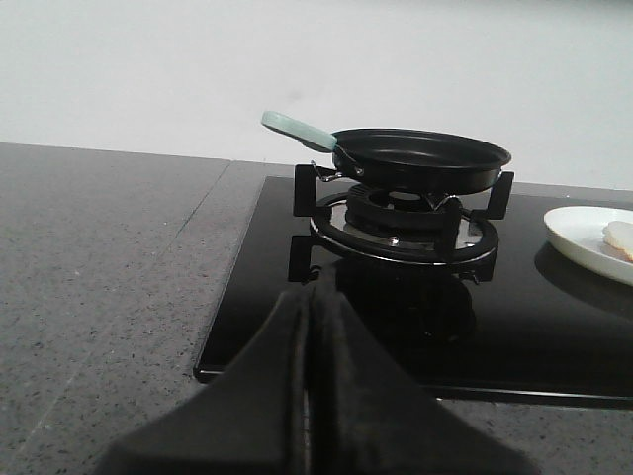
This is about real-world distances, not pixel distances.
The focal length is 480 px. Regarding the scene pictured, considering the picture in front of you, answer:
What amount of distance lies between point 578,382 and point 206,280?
9.60 inches

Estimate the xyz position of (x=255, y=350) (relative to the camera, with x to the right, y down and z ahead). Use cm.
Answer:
(-1.1, 2.4, 8.4)

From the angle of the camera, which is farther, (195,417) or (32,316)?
(32,316)

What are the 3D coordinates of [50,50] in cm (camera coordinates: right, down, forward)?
(-36.5, -22.5, 67.0)

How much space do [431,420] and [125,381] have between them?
221 mm

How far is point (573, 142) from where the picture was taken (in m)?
0.722

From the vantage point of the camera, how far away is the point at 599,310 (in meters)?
0.348

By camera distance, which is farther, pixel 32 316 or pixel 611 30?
pixel 611 30

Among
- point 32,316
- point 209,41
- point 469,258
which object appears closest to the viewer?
point 32,316

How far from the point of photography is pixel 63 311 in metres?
0.302

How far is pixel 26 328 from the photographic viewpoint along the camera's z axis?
0.282m

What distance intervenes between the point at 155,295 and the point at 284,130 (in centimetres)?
14.4

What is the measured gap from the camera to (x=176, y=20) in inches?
25.96

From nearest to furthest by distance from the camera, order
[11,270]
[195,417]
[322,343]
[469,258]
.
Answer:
[195,417] < [322,343] < [11,270] < [469,258]

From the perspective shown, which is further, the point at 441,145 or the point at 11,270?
the point at 441,145

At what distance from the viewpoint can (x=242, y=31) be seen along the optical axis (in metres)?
0.665

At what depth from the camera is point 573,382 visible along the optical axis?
26.5 centimetres

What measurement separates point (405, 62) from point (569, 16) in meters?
0.228

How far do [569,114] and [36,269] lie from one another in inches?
27.36

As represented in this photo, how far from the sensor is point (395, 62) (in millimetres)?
682

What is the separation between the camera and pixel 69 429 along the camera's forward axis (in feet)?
0.698

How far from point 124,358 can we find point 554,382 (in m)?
0.232

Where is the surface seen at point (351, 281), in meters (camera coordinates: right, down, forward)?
(0.026, 0.049, 0.362)
